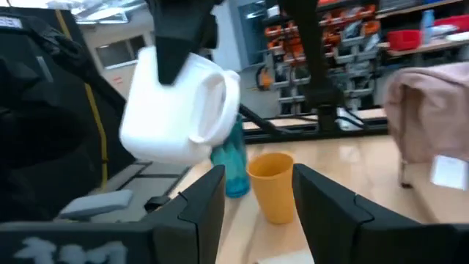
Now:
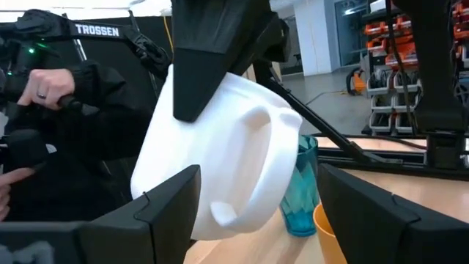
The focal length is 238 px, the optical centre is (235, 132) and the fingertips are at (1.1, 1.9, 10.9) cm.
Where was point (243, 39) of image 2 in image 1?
[199, 32]
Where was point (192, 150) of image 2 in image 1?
[172, 104]
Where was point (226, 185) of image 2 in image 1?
[197, 125]
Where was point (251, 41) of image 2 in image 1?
[203, 33]
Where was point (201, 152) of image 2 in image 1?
[178, 104]
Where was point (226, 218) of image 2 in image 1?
[200, 140]
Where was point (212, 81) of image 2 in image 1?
[182, 58]
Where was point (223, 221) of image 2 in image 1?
[199, 141]
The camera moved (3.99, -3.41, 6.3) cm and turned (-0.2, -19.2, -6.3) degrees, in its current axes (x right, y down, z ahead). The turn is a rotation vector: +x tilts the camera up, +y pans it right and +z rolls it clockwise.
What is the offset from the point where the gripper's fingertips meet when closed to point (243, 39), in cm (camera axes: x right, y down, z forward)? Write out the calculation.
Match in image 1: (199, 32)
Lens distortion: small
Without the rotation = (199, 32) rotated by (0.2, 19.2, 6.3) degrees = (291, 31)
Shift in x = 291 - 243 = 48 px
Pixels from centre = 291 - 235 = 56 px
Depth = (focal length × move right - pixels from centre × move ahead) / shift = (238 × 3.99 - 56 × 6.3) / 48 = (949.62 - 352.8) / 48 = 596.82 / 48 = 12.4 cm
Right of the camera = (x - centre x) × depth / focal length = (243 - 235) × 12.4 / 238 = 0.4 cm
Down from the camera = (y - centre y) × depth / focal length = (39 - 132) × 12.4 / 238 = -4.8 cm
From the fingertips = (right, down, depth) - fingertips = (0.4, -4.8, 12.4) - (1.1, 1.9, 10.9) = (-0.7, -6.7, 1.5) cm
Would closing now pinch that exact spot? no
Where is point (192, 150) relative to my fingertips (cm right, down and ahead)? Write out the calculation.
Match in image 1: (172, 104)
Lens distortion: small
Without the rotation = (172, 104) rotated by (0.2, 19.2, 6.3) degrees = (256, 102)
Shift in x = 256 - 192 = 64 px
Pixels from centre = 256 - 235 = 21 px
Depth = (focal length × move right - pixels from centre × move ahead) / shift = (238 × 3.99 - 21 × 6.3) / 64 = (949.62 - 132.3) / 64 = 817.32 / 64 = 12.8 cm
Right of the camera = (x - centre x) × depth / focal length = (192 - 235) × 12.8 / 238 = -2.3 cm
Down from the camera = (y - centre y) × depth / focal length = (150 - 132) × 12.8 / 238 = 1.0 cm
From the fingertips = (right, down, depth) - fingertips = (-2.3, 1.0, 12.8) - (1.1, 1.9, 10.9) = (-3.4, -0.9, 1.9) cm
Would closing now pinch that exact spot? no
